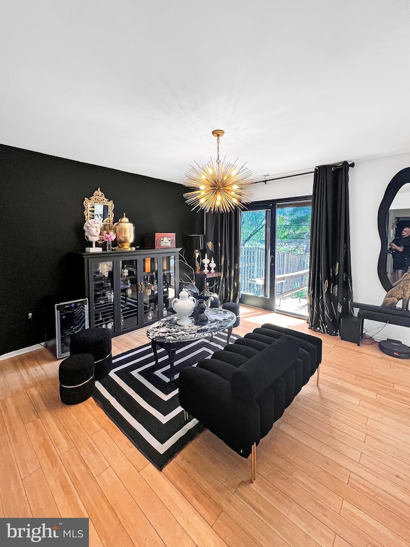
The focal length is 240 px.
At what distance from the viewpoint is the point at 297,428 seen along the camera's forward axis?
1906 millimetres

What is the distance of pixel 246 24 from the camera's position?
1.22 meters

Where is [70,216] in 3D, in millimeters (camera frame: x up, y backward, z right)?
(812, -3348, -1912)

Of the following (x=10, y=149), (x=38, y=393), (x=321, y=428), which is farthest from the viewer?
(x=10, y=149)

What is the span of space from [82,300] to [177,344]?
1.40 metres

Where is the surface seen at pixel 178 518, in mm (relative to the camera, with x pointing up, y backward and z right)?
(-1335, -1282, -145)

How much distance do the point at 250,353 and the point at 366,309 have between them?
7.23 ft

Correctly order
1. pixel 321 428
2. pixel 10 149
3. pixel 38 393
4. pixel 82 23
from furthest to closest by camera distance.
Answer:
pixel 10 149, pixel 38 393, pixel 321 428, pixel 82 23

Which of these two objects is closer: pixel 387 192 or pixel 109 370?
pixel 109 370

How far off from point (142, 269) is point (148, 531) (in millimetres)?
3037

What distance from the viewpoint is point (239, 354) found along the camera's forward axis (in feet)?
6.88

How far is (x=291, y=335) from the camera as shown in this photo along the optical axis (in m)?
2.44

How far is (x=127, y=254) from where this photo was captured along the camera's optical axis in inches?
140

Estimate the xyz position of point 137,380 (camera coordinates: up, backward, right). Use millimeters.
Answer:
(-1126, -2475, -712)

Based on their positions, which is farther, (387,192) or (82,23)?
(387,192)

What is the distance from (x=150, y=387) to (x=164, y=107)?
258 cm

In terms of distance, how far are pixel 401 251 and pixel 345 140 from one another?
5.57 ft

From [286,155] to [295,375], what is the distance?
276cm

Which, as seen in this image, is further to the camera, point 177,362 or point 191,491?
point 177,362

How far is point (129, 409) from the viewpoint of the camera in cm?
207

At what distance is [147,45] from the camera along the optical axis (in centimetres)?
136

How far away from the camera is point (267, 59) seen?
1461 mm

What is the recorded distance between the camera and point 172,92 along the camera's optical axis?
5.84ft
